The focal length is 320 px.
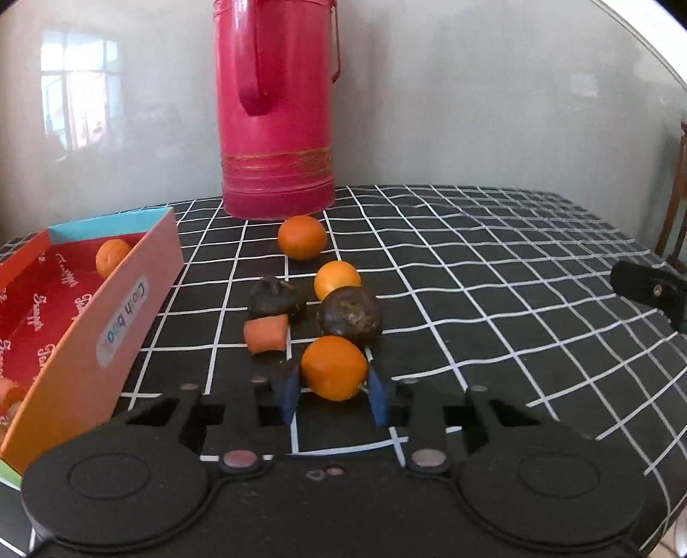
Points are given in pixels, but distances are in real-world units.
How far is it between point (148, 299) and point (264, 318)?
9.2 cm

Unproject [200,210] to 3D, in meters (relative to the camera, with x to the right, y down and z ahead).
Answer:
(-0.185, -0.108, 0.400)

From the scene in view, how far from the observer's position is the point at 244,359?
18.2 centimetres

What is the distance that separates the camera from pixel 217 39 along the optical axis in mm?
265

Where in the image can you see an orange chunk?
(265, 335)

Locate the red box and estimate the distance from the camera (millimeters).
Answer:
(107, 326), 143 millimeters

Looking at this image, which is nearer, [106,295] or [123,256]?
[106,295]

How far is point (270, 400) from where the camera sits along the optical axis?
97 millimetres

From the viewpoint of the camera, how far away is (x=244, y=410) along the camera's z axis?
0.081m

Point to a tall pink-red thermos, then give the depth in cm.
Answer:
[277,107], 29.7 cm

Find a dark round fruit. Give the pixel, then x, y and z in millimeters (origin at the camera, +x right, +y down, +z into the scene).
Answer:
(350,317), at (8, 15, 178)

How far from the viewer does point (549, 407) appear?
143 mm

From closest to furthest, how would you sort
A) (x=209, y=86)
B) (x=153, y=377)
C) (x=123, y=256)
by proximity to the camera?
(x=153, y=377)
(x=123, y=256)
(x=209, y=86)

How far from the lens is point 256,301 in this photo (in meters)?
0.199

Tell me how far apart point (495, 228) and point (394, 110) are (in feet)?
0.827

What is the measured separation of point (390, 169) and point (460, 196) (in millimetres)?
123

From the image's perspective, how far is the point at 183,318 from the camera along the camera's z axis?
0.212 m

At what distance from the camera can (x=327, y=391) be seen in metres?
0.135

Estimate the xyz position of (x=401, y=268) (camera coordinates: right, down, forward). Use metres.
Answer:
(0.055, -0.018, 0.269)

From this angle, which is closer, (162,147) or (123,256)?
(123,256)

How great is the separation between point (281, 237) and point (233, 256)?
0.057 meters
